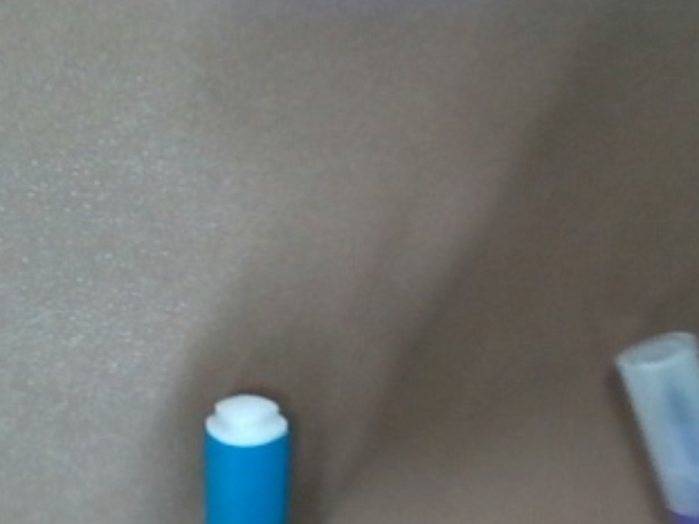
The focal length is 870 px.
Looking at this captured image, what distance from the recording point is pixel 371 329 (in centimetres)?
17.1

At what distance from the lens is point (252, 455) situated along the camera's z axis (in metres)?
0.168

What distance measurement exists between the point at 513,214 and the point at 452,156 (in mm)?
16

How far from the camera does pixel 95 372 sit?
17.6 cm

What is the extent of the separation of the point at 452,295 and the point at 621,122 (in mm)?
45

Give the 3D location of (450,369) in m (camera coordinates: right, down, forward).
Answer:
(0.020, 0.021, 0.172)

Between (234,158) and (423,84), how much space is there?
1.46 inches

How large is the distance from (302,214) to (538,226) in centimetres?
4.5

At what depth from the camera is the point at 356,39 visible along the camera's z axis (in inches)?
6.38

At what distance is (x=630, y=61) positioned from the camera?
0.159 meters

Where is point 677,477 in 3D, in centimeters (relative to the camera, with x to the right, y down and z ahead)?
(6.6, 4.3, 16.4)

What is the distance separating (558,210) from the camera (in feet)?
0.540

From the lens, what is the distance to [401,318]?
170mm

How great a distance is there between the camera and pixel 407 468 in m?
0.176

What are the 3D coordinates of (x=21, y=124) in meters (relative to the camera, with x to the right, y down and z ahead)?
(-0.058, -0.024, 0.169)

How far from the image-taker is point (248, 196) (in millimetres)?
168

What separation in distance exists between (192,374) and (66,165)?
0.044 m

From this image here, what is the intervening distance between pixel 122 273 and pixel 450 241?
6.2 centimetres
